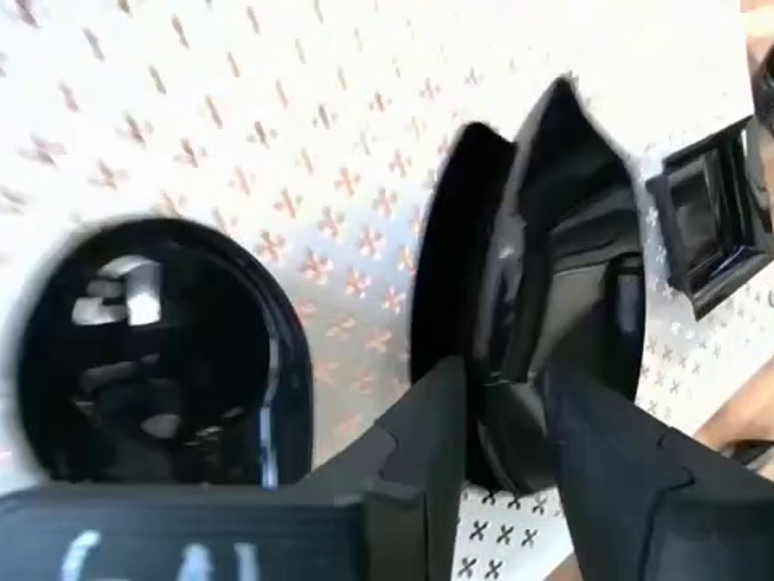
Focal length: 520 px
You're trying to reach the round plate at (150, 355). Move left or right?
I'd say left.

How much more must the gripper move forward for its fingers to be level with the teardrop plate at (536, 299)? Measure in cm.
3.0 cm ahead.

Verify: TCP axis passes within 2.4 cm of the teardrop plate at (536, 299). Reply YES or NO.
YES.

